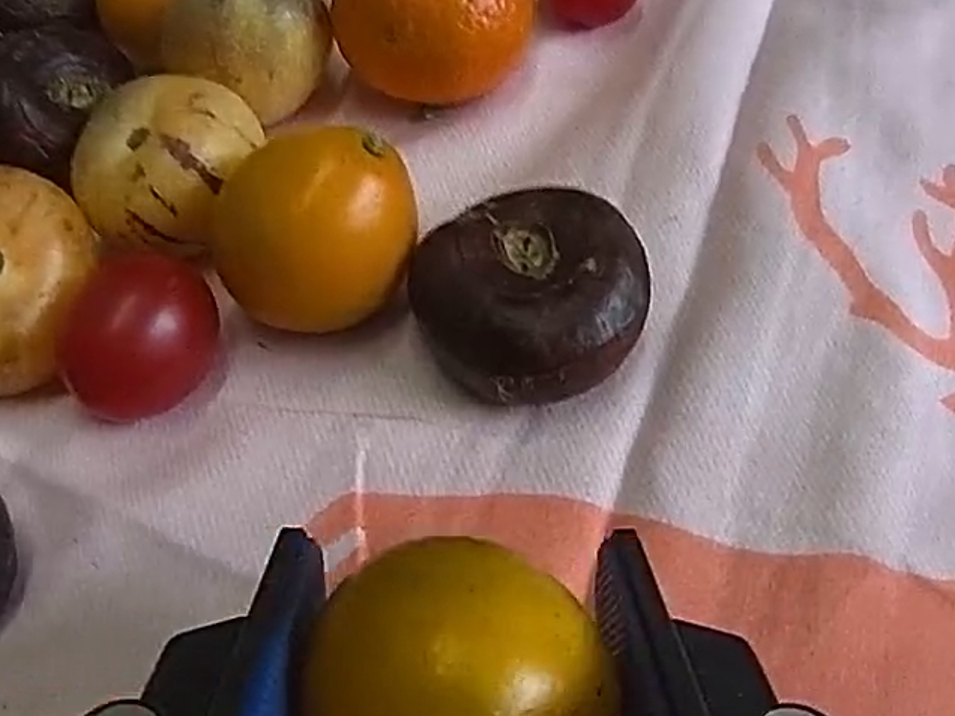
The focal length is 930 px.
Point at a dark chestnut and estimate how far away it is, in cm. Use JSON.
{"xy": [527, 291], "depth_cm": 15.4}
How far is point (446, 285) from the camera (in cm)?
15.8
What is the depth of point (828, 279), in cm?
17.2
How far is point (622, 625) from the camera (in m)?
0.099
